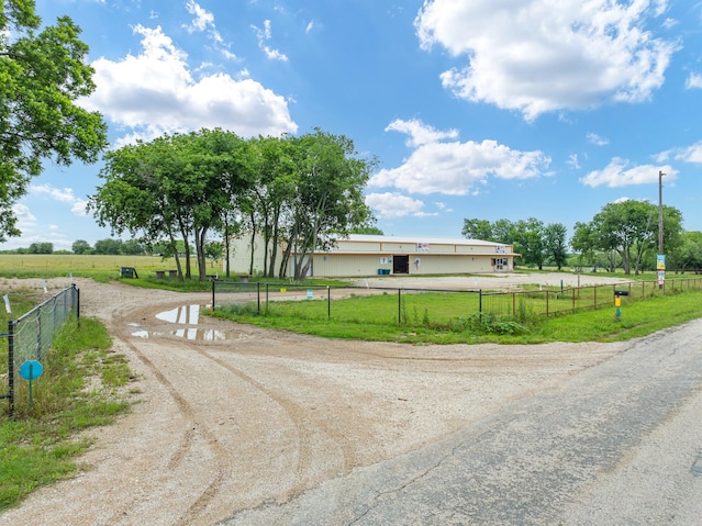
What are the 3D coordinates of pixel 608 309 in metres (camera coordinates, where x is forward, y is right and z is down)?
(16.34, 10.23, 1.83)

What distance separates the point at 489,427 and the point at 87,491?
4.21 meters

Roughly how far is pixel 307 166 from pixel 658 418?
3019 centimetres

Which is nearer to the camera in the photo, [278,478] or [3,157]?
[278,478]

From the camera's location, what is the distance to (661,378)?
7114 millimetres

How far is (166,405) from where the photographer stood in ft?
19.0

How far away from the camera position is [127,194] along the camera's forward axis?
27.0 metres

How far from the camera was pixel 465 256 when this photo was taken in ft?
182

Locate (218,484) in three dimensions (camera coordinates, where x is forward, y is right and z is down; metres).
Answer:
(3.64, -1.18, 1.97)

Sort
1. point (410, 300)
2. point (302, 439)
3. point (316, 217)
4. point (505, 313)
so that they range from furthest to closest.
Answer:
1. point (316, 217)
2. point (410, 300)
3. point (505, 313)
4. point (302, 439)

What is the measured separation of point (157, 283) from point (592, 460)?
2896 centimetres

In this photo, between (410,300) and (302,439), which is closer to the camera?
(302,439)

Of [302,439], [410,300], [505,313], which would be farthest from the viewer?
[410,300]

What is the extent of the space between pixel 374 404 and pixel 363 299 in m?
15.1

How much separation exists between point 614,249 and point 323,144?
164ft

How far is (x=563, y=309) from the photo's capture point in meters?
16.1

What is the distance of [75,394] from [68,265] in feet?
190

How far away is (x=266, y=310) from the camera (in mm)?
14769

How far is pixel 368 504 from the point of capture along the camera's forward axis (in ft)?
10.9

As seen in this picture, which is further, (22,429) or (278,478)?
(22,429)

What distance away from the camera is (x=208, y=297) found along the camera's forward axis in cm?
2263

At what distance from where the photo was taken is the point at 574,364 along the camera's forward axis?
8195 mm

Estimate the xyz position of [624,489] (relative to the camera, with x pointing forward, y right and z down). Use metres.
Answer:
(3.56, 2.37, 1.96)
